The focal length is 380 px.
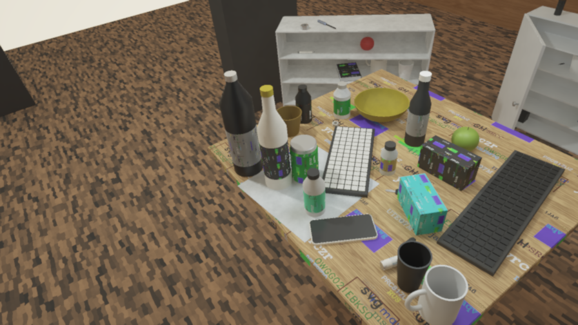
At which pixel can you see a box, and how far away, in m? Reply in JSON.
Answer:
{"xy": [449, 162], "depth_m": 0.979}

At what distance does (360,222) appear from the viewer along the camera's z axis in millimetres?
931

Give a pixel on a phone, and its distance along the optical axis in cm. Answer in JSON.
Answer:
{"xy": [342, 229], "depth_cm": 91.8}

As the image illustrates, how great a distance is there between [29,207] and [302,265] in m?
1.650

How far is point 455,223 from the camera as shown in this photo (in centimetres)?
89.9

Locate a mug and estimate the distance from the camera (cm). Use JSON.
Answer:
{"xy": [443, 287], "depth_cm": 76.1}

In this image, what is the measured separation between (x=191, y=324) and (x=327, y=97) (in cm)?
108.7

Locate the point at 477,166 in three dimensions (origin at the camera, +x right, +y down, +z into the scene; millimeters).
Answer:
(490, 11, 979)

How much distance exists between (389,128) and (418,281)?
59.2 cm

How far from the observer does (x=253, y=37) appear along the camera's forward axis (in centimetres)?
244.4

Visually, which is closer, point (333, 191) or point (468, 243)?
point (468, 243)

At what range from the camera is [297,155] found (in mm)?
995

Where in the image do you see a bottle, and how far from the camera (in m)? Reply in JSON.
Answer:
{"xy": [273, 143], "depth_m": 0.944}

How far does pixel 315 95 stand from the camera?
231.4 centimetres

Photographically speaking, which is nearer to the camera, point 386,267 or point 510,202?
point 386,267

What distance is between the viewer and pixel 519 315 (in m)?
1.495

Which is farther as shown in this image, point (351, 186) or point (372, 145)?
point (372, 145)

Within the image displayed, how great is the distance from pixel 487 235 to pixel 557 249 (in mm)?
1158

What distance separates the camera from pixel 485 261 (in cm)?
81.5

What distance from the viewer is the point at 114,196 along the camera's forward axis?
2.210 meters

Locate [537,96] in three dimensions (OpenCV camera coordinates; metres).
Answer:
(1.556, -0.415, 2.358)
